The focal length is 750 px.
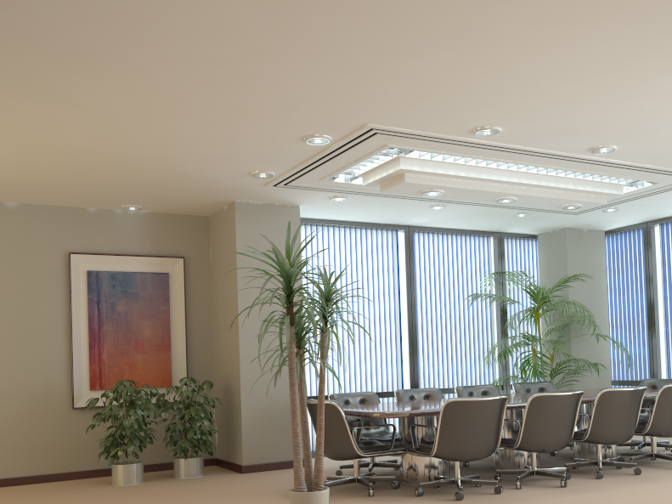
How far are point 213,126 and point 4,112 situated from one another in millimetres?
1462

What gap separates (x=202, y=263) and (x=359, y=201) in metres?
2.10

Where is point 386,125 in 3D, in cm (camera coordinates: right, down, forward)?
(40, -99, 606)

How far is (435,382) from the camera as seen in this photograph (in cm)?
1034

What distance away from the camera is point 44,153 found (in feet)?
21.7

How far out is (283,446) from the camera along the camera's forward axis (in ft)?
27.5

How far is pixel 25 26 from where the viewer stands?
4.29m

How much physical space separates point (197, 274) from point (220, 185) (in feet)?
5.61

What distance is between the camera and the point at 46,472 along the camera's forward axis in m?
8.09

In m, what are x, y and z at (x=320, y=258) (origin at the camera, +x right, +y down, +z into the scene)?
(-0.20, 0.09, 9.82)

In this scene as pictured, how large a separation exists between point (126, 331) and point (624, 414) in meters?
5.48

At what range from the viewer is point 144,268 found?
891cm

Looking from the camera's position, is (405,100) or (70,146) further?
(70,146)

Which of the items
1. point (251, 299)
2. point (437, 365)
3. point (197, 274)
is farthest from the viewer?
point (437, 365)

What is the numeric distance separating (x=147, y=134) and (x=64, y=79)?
3.89 ft

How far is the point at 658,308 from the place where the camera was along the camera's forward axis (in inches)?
409

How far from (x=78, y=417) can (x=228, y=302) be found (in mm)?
2089

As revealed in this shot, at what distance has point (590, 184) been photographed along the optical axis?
8096 millimetres

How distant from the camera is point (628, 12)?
4218 millimetres

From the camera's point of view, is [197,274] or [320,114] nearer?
[320,114]

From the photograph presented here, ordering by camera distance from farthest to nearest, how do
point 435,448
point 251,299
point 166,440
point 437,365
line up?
point 437,365 → point 251,299 → point 166,440 → point 435,448

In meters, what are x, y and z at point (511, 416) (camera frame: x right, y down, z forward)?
(1.79, 1.67, 7.48)

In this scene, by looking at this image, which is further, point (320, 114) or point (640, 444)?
point (640, 444)
